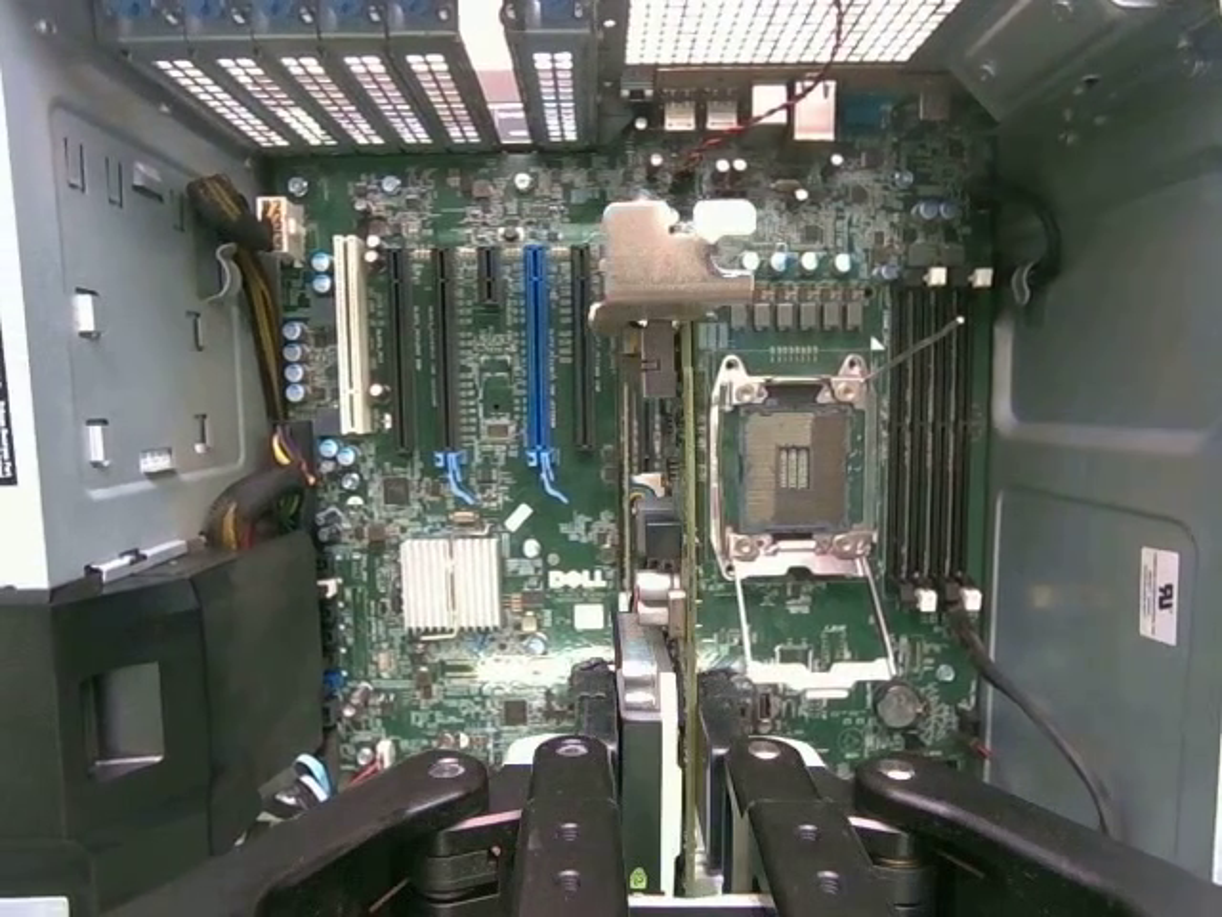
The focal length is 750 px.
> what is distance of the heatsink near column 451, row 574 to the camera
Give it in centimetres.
Somewhere near 33.9 cm.
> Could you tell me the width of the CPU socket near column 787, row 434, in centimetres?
Best guess: 7.2 cm.
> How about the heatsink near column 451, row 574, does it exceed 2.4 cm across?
Yes
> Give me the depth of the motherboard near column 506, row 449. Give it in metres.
0.343 m.
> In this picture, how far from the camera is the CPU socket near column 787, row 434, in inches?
Roughly 13.5 in from the viewpoint.
